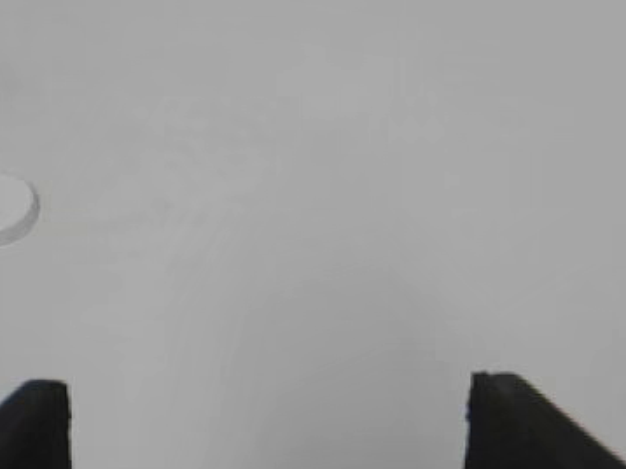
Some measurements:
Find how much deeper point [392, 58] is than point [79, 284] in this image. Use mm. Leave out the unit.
110
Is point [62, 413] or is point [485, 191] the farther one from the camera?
point [485, 191]
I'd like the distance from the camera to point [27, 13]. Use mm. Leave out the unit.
531
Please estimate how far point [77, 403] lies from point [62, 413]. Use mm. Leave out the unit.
276
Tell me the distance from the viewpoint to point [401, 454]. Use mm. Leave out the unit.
368
